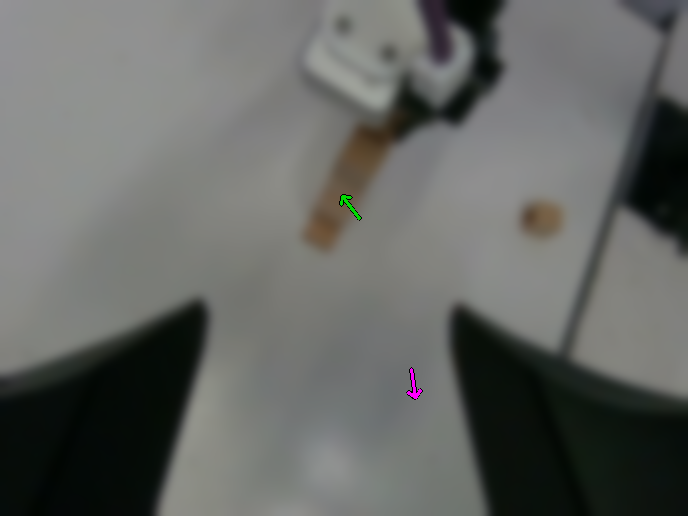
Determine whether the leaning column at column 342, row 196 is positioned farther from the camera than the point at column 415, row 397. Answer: Nope
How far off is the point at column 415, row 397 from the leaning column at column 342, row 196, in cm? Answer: About 20.4 cm
